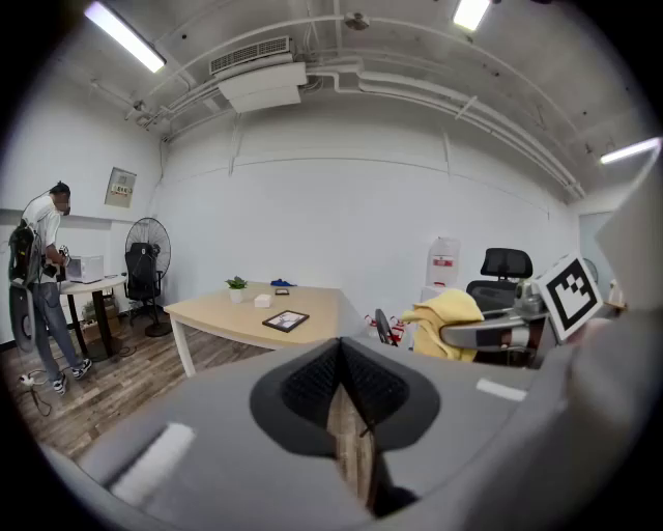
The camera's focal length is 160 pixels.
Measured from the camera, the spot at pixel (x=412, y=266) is 1.5m away.
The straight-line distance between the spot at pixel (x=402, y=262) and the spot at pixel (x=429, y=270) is 0.3m.
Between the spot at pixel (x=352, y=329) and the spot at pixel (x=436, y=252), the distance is 1.1m.
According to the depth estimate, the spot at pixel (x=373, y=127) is 1.4m from the camera.
